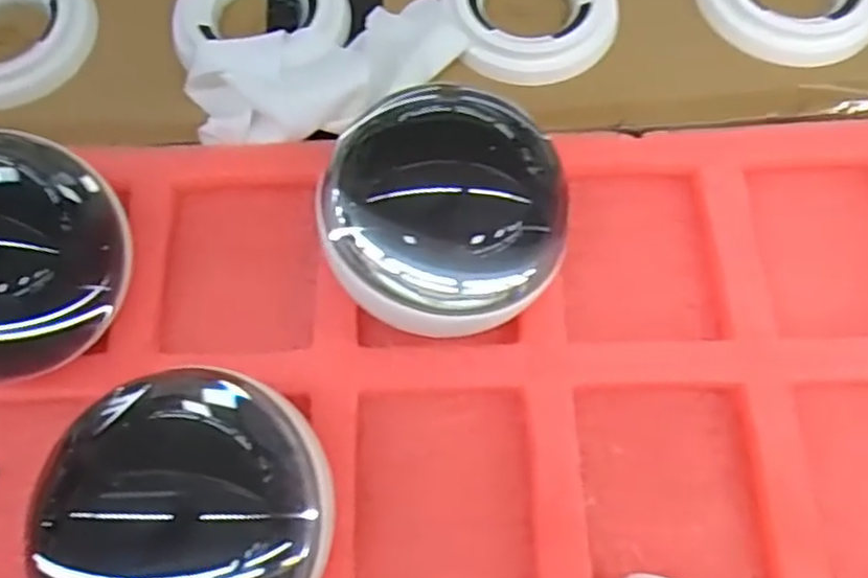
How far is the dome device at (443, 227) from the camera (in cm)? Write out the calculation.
Edge pixels: (442, 84), (442, 338)
Physical span ≈ 8.0 cm
Apparent span = 338 - 84 = 254 px
Focal length ≈ 750 px
Depth = focal length * physical span / apparent span = 750 * 8.0 / 254 = 23.6 cm
